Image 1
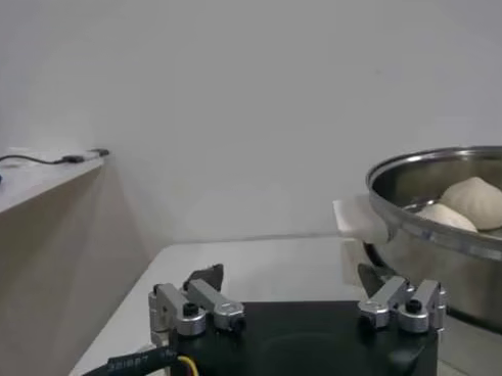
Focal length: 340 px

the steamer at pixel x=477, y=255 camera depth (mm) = 216
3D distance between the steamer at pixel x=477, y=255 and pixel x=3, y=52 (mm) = 822
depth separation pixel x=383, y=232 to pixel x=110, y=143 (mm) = 407
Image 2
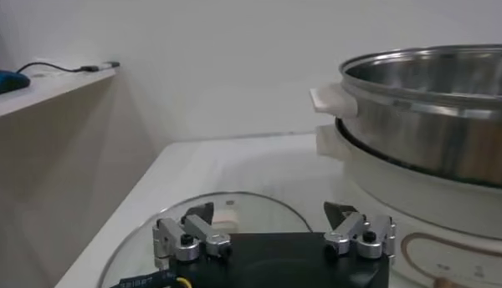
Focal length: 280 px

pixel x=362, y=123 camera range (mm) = 284
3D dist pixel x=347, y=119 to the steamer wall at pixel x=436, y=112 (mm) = 100
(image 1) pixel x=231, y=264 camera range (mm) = 637
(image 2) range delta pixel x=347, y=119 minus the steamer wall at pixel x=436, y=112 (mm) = 92
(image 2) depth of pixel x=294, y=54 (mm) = 632
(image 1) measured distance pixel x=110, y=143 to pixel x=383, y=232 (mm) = 585
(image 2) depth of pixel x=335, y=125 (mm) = 348
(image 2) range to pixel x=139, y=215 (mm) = 470
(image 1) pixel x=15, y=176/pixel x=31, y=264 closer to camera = pixel x=15, y=176
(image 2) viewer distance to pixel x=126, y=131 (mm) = 737
